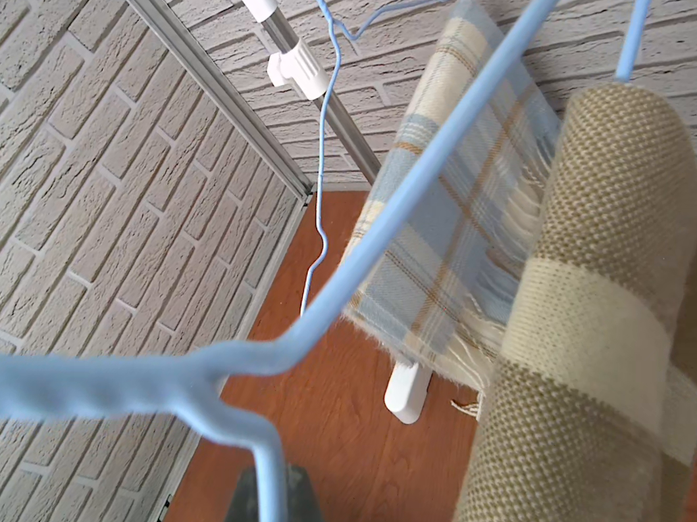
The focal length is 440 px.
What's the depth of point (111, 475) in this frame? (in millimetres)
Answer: around 722 millimetres
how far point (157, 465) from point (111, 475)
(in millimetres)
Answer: around 88 millimetres
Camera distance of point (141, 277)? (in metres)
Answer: around 0.724 metres
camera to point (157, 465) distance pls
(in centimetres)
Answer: around 79.1 centimetres
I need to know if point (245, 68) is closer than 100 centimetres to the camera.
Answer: yes
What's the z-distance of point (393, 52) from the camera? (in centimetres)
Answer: around 62.4 centimetres
